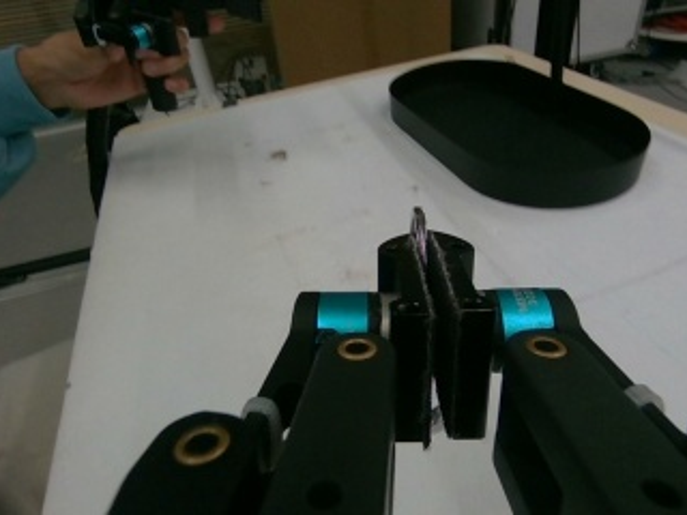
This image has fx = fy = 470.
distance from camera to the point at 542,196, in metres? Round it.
0.33m
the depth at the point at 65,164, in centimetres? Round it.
234cm
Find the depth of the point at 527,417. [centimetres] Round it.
6cm
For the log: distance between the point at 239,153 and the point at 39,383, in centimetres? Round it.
30cm
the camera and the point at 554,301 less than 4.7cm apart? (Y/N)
N
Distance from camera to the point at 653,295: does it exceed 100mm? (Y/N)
Y
